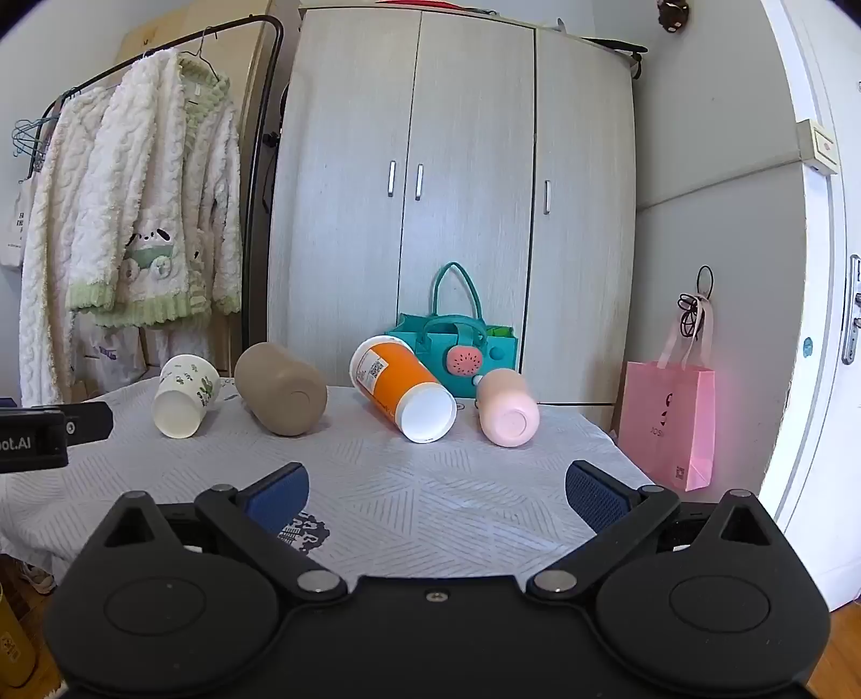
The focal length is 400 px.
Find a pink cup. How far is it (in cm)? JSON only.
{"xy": [509, 418], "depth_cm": 38.0}
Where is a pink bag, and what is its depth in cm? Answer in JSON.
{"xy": [668, 404], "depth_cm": 81.8}
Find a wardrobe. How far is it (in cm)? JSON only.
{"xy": [437, 137], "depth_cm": 94.0}
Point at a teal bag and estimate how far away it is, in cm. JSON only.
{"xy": [458, 348], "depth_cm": 85.1}
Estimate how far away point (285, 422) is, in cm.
35.6
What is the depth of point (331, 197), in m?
0.95
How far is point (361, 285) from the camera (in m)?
1.01
